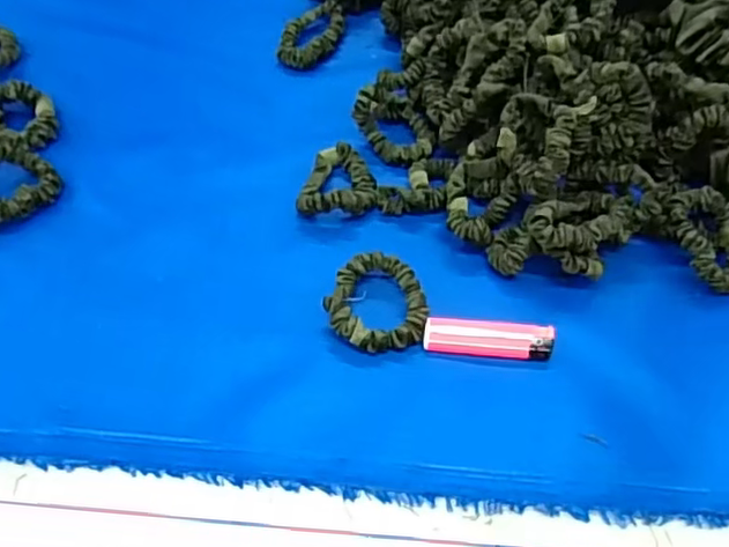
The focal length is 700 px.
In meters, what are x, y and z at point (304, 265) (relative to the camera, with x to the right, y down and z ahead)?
(-0.041, -0.006, 0.497)

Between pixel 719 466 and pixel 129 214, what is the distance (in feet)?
1.405

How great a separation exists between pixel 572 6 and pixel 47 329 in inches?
17.18

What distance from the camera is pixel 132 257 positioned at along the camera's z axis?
1.653 ft

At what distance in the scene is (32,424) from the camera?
16.51 inches

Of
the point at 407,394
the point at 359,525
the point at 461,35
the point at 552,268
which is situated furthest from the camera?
the point at 461,35

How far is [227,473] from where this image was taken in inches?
15.50

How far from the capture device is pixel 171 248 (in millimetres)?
511

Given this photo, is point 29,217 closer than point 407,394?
No

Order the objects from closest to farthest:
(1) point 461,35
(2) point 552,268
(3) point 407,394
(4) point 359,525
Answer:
(4) point 359,525, (3) point 407,394, (2) point 552,268, (1) point 461,35

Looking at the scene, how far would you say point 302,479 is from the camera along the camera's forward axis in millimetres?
389

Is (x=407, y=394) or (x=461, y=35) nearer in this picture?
(x=407, y=394)

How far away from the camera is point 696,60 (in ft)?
1.651

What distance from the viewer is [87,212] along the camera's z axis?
1.726ft

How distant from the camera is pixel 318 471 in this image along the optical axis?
39.4 centimetres

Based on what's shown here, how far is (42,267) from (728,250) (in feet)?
1.543

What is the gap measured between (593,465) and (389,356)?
0.138m

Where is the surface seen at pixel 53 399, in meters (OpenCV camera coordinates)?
(-0.185, 0.076, 0.431)

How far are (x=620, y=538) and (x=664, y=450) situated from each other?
0.063 meters

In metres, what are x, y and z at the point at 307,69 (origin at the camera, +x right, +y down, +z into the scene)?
(-0.049, -0.179, 0.623)

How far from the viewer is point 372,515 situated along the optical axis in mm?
374

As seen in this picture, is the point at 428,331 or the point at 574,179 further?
the point at 574,179

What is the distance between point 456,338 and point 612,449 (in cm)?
11.2
